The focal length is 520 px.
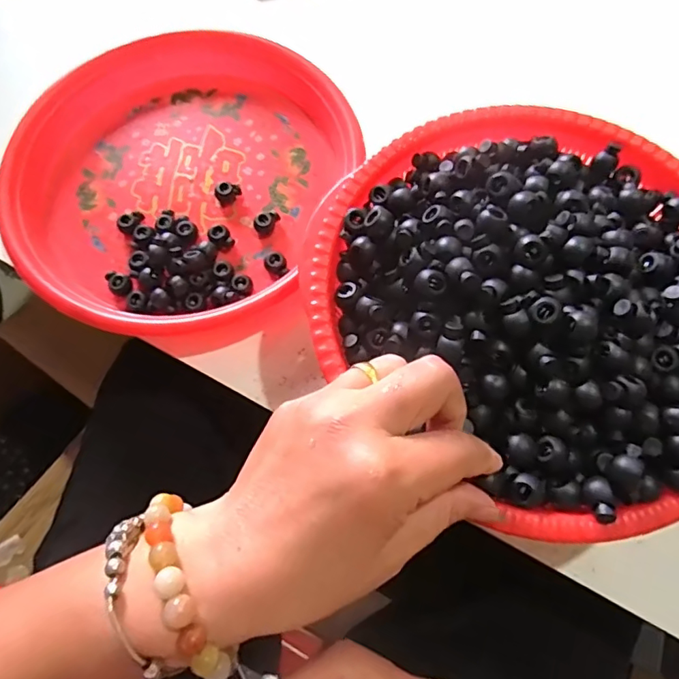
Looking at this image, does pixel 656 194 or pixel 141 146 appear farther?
pixel 141 146

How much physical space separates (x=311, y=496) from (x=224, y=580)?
0.141 ft

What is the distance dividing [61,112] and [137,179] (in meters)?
0.073

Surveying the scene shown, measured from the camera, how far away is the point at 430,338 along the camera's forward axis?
25.5 centimetres

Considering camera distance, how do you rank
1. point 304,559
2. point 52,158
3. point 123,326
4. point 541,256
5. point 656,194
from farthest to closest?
point 52,158 > point 123,326 > point 656,194 > point 541,256 > point 304,559

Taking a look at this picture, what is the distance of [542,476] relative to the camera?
0.245 meters

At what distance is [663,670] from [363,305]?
658 millimetres

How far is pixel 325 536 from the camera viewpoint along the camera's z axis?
7.24 inches

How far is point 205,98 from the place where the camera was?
40.9cm

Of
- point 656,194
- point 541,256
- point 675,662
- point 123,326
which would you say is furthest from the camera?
point 675,662

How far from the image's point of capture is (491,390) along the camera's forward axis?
0.808 feet

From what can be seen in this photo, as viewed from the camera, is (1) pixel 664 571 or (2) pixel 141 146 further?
(2) pixel 141 146

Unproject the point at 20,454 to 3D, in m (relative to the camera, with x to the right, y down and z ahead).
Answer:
(-0.427, 0.152, 0.711)

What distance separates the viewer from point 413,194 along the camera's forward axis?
0.279m

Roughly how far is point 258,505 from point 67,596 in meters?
0.085

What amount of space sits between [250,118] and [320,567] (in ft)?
1.122

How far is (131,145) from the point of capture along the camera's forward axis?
15.61 inches

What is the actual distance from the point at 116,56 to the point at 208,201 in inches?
5.53

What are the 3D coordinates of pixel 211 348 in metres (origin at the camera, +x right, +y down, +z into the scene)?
(-0.086, 0.005, 0.353)

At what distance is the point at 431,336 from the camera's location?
255mm

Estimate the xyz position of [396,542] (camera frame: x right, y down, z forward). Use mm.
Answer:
(22, 76, 201)

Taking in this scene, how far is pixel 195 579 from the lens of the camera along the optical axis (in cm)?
19.3

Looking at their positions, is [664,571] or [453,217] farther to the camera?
[664,571]
